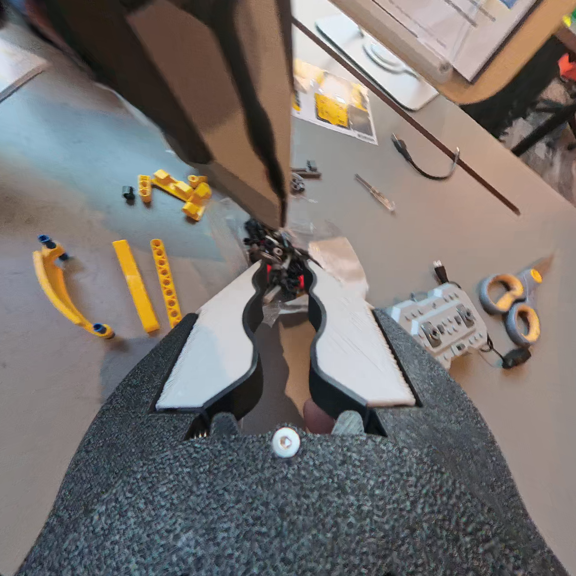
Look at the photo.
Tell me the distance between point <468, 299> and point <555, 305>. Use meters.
0.220 meters.
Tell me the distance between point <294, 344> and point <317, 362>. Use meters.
0.122 meters.
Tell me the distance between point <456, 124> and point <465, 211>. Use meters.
0.214 meters.
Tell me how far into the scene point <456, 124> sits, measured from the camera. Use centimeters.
43.7 centimeters.
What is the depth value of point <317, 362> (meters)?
0.075 meters.
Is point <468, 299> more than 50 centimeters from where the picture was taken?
No.
